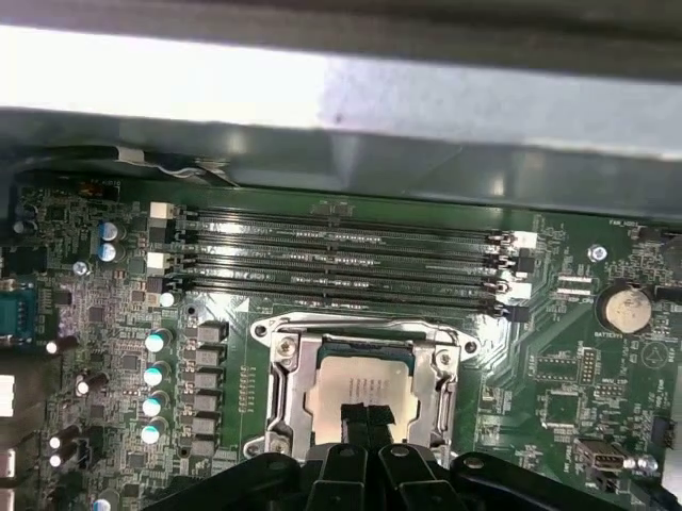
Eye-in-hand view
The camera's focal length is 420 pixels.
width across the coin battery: 0.9 in
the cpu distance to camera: 7.3 in
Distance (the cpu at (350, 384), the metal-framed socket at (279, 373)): 1.3 in
